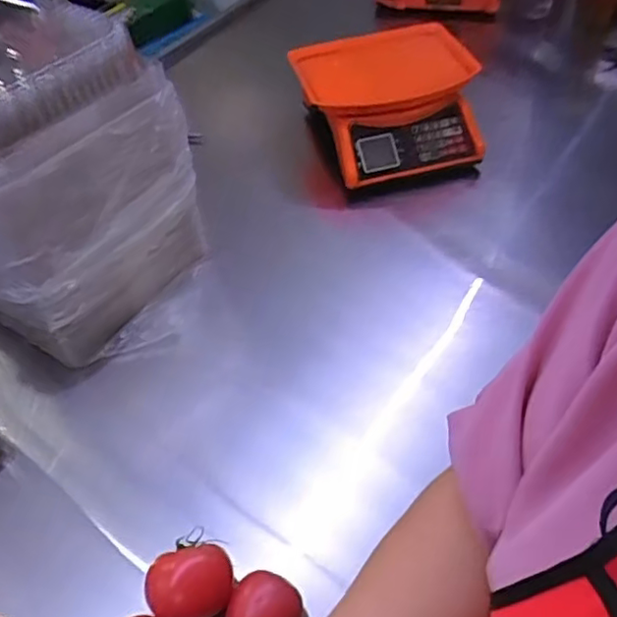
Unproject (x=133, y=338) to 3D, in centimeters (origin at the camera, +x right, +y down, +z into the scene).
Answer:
(-23.8, 4.1, 85.0)

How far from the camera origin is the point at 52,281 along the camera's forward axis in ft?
2.399

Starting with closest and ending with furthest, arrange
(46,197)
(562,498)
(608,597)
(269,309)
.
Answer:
1. (608,597)
2. (562,498)
3. (46,197)
4. (269,309)

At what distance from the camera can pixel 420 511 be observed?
432mm

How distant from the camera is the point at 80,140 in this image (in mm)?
705

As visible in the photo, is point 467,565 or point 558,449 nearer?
point 558,449

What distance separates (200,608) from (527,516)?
37.0 cm

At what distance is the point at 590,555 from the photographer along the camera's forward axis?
0.833 ft

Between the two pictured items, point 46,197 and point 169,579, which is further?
point 46,197

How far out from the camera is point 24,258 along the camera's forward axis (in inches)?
27.29

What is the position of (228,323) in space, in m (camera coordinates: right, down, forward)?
(-0.239, 0.045, 1.866)

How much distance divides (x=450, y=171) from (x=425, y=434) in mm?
1317

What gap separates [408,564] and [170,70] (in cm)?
184.6

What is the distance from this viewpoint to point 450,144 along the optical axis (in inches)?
41.55

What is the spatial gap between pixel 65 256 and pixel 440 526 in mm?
531

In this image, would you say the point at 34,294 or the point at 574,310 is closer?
the point at 574,310

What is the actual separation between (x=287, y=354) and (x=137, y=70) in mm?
1355

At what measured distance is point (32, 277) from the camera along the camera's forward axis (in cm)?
71.0

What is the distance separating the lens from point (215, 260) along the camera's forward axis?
168.9cm

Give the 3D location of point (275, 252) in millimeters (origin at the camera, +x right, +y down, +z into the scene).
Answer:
(-91, -153, 1721)

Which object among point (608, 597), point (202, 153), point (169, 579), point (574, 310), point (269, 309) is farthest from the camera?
point (269, 309)

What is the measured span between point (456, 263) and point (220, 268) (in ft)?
3.125

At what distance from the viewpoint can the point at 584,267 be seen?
0.309 metres
